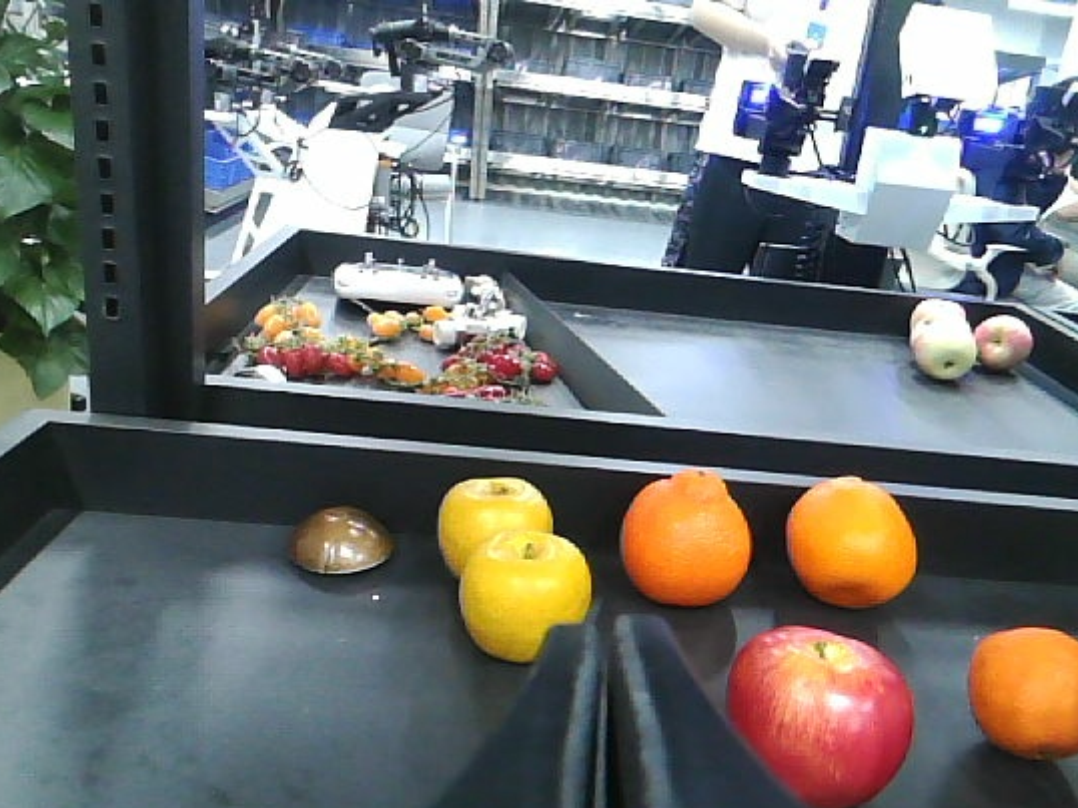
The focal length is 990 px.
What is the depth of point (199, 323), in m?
0.78
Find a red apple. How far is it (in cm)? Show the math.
Position in the image: (1004, 341)
Edges: (1003, 315), (1003, 369)
Size in pixels = 369 - 315 = 54 px
Physical size ~ 7.9 cm
Depth = focal length * physical size / size in pixels = 990 * 7.9 / 54 = 144.8 cm
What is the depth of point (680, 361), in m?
1.31
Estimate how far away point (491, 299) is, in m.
1.38
